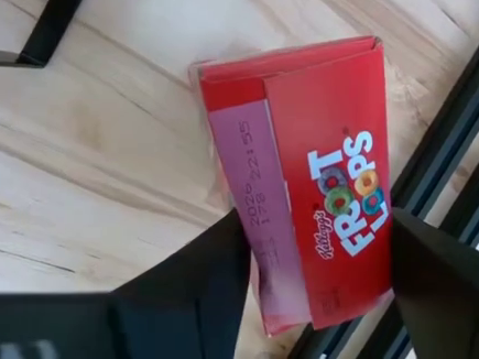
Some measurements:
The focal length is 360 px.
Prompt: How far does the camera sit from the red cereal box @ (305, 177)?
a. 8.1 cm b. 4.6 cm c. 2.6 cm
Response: a.

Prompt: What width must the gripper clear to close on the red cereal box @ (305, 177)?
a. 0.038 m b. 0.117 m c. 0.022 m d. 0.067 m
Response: a.

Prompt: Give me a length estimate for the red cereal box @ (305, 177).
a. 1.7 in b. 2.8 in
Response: b.

